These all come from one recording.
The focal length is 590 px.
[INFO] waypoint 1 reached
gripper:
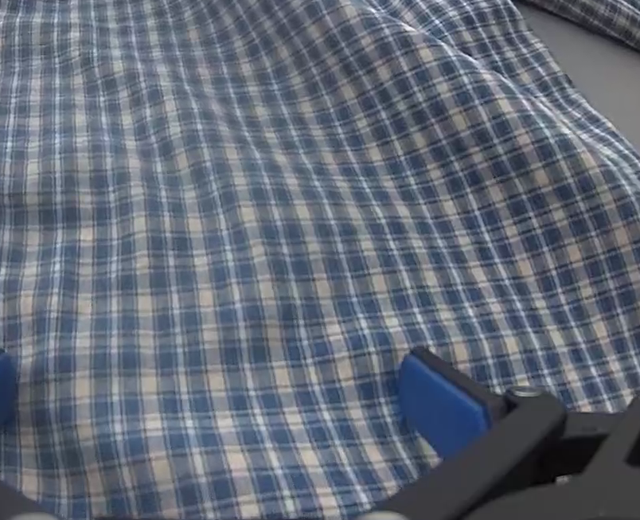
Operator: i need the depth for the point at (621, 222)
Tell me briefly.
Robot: Roughly 18.2 centimetres from the viewpoint.
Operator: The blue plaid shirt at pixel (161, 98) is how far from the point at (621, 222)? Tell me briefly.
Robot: About 17.1 centimetres apart.
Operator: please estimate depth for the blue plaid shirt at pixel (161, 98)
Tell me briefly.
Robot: Estimated at 21.0 centimetres.
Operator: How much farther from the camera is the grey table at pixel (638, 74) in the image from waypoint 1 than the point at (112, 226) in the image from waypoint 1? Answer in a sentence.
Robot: The grey table at pixel (638, 74) in the image from waypoint 1 is 10.8 centimetres farther back.
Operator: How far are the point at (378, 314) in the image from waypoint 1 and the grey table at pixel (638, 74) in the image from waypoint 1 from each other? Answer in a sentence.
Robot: It's about 22.7 centimetres.
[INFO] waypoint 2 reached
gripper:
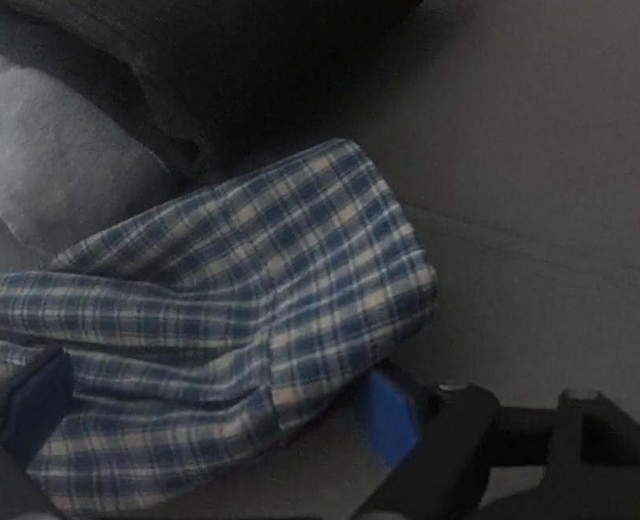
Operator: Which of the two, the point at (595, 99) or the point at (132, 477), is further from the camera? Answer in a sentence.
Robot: That's the point at (595, 99).
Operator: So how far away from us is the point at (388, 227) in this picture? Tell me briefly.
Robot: Maybe 13.5 centimetres.
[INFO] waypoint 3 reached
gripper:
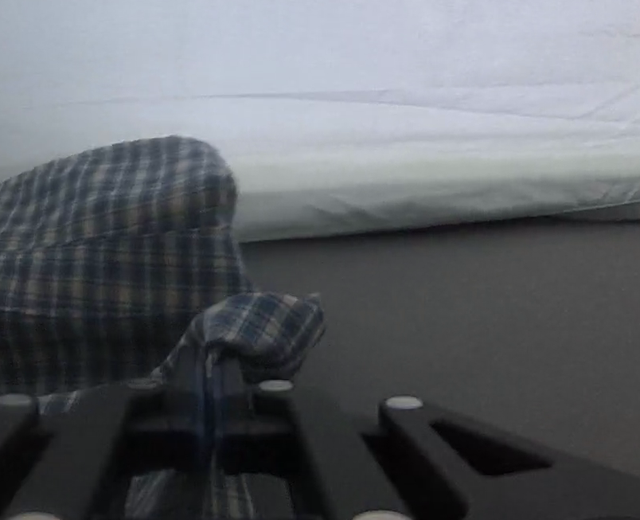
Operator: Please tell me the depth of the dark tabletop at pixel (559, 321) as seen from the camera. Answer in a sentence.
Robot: It's 26.1 centimetres away.
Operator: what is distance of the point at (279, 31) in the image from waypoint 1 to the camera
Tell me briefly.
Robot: About 23.4 centimetres from the camera.
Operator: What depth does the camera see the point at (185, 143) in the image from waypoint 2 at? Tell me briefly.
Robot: About 19.2 centimetres.
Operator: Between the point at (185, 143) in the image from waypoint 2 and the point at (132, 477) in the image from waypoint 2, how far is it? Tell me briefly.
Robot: ~11.1 centimetres
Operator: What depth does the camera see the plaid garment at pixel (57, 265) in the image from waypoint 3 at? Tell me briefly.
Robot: Close to 19.3 centimetres.
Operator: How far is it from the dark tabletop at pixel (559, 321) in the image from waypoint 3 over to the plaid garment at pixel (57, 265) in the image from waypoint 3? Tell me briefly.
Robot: Just about 21.6 centimetres.
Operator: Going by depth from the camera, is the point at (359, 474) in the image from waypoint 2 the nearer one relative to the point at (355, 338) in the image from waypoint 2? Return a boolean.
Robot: false
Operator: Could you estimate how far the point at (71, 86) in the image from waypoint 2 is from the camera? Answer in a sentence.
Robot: I'd say 19.9 centimetres.
